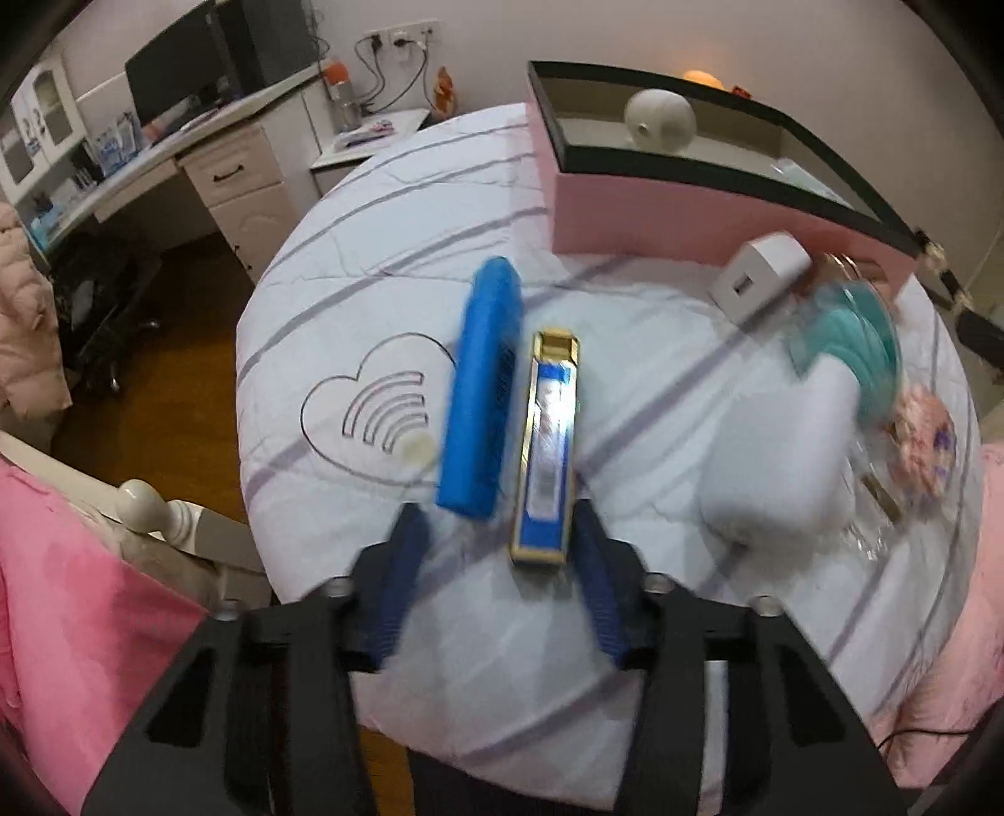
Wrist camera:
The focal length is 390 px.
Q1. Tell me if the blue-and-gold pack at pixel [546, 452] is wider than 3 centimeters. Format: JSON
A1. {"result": false}

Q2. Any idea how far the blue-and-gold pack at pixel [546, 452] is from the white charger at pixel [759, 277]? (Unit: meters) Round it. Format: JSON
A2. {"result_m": 0.12}

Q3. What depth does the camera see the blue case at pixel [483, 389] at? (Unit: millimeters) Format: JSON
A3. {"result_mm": 115}

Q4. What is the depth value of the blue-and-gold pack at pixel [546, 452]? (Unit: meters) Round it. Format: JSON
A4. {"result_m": 0.11}

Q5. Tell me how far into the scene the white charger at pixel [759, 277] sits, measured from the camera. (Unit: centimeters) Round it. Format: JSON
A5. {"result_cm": 13}

